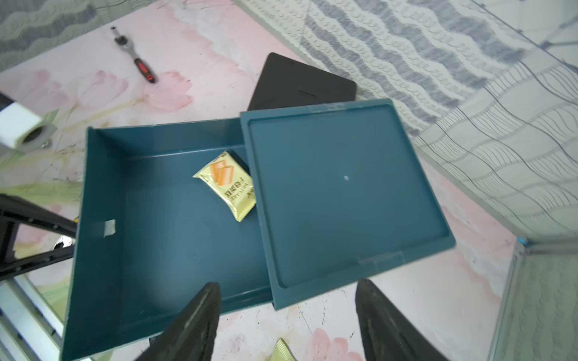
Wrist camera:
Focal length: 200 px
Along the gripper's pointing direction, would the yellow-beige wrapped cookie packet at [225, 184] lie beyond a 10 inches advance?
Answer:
no
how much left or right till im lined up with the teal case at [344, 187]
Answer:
Around 2.4 inches to the right.
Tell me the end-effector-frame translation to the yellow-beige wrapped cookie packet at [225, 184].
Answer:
Go 3.0 inches to the left, 1.1 inches down and 5.9 inches forward.
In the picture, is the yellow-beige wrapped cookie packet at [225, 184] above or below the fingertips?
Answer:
In the picture, the yellow-beige wrapped cookie packet at [225, 184] is above the fingertips.
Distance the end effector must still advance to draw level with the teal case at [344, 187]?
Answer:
Still 5.0 inches.
